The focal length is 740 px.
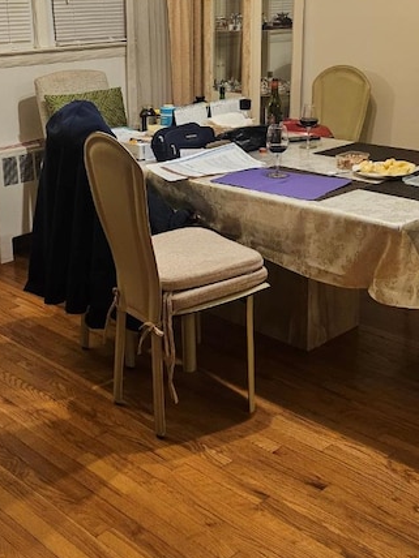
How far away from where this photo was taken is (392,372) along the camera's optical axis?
2974 mm

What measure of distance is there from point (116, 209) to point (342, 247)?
2.39 ft

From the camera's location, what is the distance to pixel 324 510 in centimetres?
222

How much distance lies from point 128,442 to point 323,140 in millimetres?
1645

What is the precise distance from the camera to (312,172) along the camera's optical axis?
2.82 m

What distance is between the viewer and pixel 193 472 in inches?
93.8

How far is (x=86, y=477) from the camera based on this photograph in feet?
7.72

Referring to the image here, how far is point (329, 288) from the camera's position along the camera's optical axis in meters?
3.13

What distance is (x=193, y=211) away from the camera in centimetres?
283

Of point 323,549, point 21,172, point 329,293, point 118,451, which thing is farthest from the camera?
point 21,172

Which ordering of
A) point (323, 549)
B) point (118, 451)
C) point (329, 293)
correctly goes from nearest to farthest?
point (323, 549) < point (118, 451) < point (329, 293)

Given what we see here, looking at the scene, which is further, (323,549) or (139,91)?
(139,91)

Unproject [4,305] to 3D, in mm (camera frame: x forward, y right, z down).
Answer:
(3609, -998, 127)

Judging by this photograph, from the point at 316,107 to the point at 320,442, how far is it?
7.31 feet

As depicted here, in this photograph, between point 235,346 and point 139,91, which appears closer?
point 235,346

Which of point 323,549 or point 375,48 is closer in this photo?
point 323,549

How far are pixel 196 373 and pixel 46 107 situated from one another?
185 centimetres

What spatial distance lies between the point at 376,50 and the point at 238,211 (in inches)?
76.7

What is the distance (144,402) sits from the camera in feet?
9.09

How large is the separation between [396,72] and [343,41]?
0.38 metres

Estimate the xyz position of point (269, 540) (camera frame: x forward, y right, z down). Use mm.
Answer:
(2106, 160, 703)

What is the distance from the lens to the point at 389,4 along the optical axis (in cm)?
396

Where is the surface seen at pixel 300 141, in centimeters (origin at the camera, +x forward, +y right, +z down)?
(329, 41, -62)
